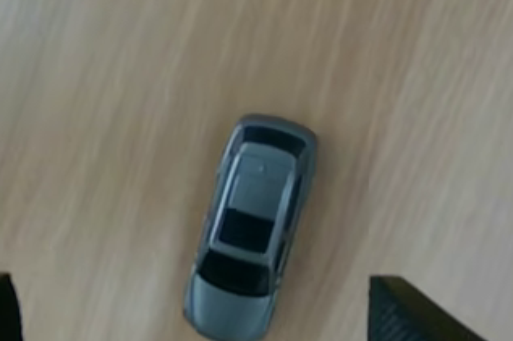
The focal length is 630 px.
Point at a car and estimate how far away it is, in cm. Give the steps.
Position in the image: (267, 168)
Edges: (206, 217), (291, 242)
Span in pixels = √((291 − 206)² + (242 − 217)²) = 89 px
Real span ≈ 2.5 cm
Depth = focal length × real span / span in pixels = 630 × 2.5 / 89 = 17.7 cm
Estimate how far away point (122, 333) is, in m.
0.196
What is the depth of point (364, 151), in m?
0.194
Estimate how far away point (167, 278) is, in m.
0.195
